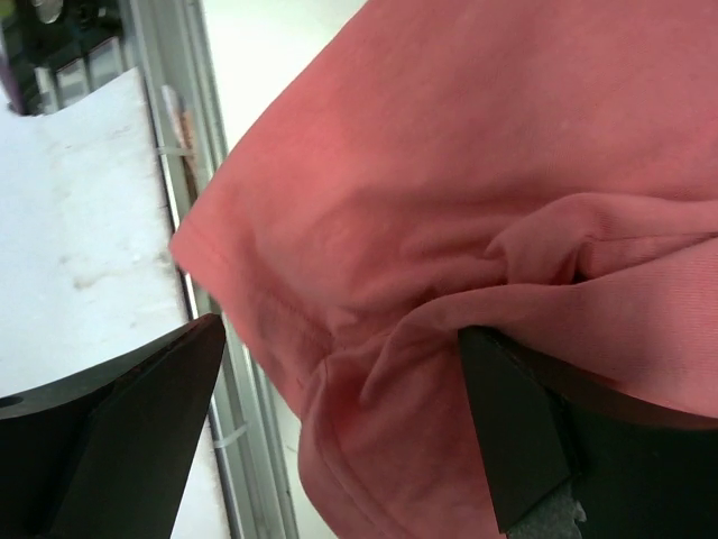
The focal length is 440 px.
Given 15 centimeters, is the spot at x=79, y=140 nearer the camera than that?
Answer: no
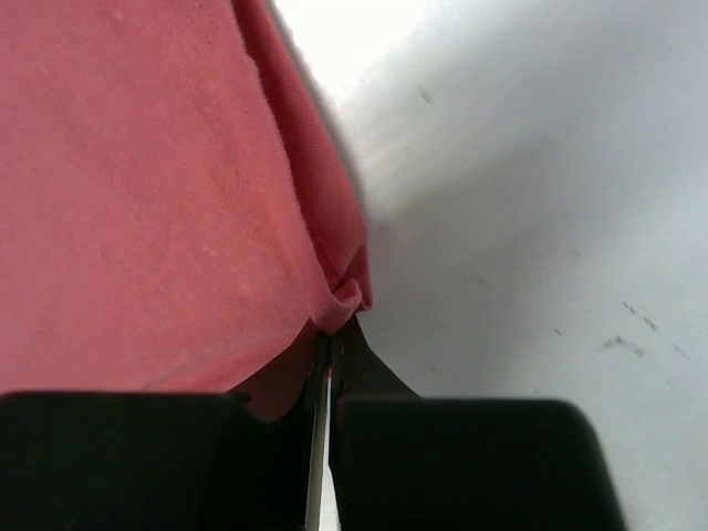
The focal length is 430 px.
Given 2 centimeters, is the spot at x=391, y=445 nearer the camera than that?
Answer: no
